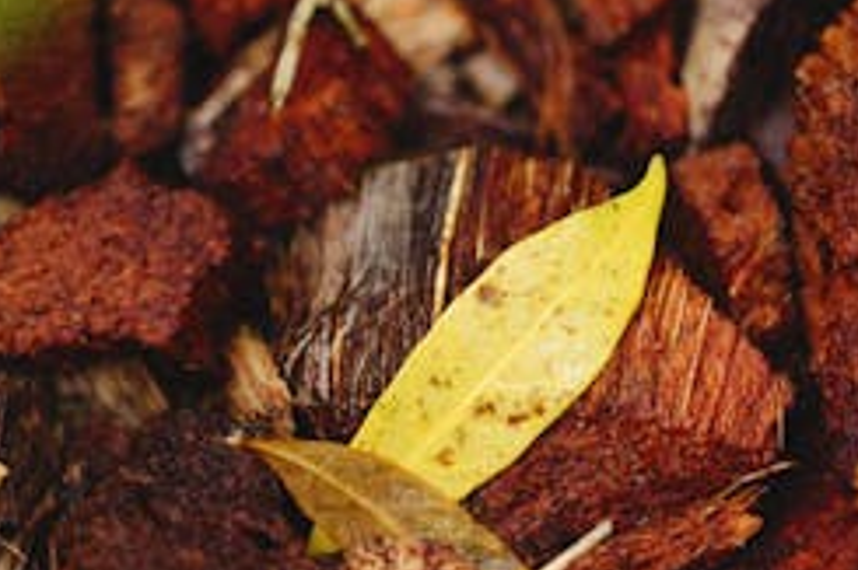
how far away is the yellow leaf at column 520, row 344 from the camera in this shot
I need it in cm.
About 42.3 centimetres.
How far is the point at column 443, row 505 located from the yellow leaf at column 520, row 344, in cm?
roughly 2.6 centimetres
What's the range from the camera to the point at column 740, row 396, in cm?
The depth is 42.3 centimetres.
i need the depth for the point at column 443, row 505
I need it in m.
It's about 0.422 metres away.
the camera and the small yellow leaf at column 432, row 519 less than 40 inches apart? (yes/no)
yes
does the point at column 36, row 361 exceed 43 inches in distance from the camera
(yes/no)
no
